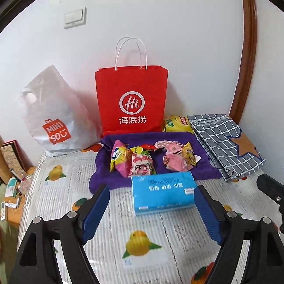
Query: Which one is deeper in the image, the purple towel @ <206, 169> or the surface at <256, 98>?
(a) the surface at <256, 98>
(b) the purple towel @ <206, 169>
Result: a
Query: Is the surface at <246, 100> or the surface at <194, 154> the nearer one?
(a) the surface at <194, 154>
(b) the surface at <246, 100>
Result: a
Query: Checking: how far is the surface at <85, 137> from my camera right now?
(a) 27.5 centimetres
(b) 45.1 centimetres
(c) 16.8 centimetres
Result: b
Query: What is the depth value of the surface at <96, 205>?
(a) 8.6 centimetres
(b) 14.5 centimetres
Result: a
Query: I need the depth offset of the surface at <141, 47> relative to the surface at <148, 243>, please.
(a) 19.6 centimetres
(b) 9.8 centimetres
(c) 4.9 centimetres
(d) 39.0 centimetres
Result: a
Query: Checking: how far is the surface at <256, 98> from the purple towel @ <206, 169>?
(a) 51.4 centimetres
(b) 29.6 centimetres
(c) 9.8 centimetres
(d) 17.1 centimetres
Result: a
